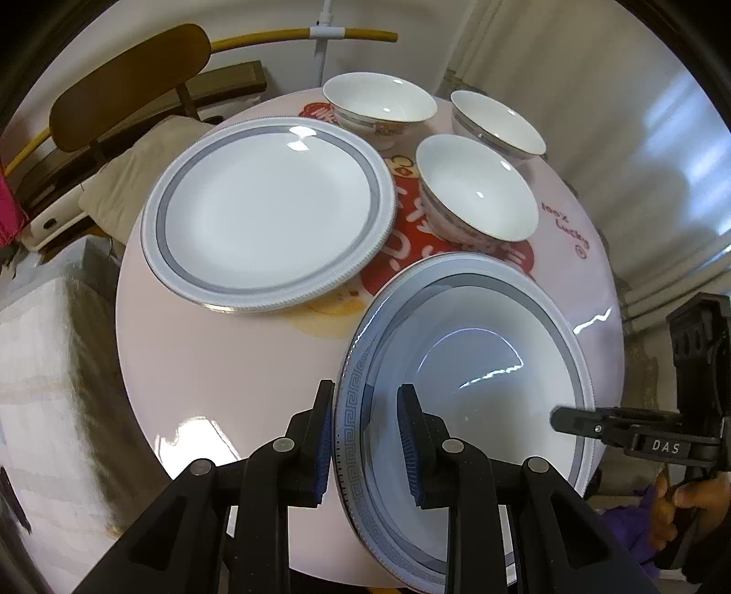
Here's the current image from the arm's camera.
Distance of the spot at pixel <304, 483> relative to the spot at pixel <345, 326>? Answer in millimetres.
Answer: Approx. 146 mm.
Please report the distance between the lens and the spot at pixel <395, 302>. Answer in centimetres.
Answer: Approx. 12.5 cm.
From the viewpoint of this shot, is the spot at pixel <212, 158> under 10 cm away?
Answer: No.
